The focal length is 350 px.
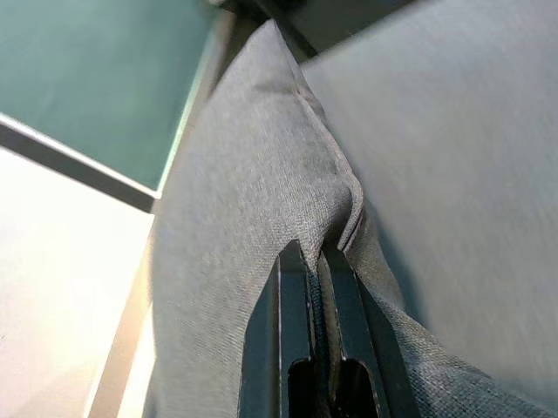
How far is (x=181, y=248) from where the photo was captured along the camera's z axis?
20.5 cm

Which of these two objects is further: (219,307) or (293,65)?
(293,65)

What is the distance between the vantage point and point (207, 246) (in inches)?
7.07

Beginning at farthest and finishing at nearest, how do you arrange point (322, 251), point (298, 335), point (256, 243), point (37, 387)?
point (37, 387) > point (256, 243) > point (322, 251) > point (298, 335)

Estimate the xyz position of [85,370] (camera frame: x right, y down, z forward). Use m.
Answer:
(-0.550, 0.472, 1.002)

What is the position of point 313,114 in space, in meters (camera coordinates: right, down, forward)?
(0.019, -0.048, 0.189)

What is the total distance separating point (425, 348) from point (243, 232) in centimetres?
8.9

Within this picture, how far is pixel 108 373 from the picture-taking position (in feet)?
3.400

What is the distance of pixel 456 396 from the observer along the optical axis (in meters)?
0.075

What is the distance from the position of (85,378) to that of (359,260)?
1.150 m

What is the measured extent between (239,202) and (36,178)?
1125 millimetres

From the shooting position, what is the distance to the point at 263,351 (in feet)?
0.231

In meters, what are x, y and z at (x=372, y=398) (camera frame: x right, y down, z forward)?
(0.017, 0.035, 0.063)

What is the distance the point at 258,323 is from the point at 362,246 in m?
0.056

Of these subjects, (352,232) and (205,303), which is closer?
(352,232)

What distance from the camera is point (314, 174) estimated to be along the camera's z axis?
14.2 cm

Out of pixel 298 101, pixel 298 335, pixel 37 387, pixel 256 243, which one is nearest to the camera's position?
pixel 298 335

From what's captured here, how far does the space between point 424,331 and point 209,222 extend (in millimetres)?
121

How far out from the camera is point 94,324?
1.056 metres

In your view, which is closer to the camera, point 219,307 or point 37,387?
point 219,307

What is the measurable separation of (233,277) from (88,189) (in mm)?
1167

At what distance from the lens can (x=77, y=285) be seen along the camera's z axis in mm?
1049

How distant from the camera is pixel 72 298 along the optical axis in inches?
40.60
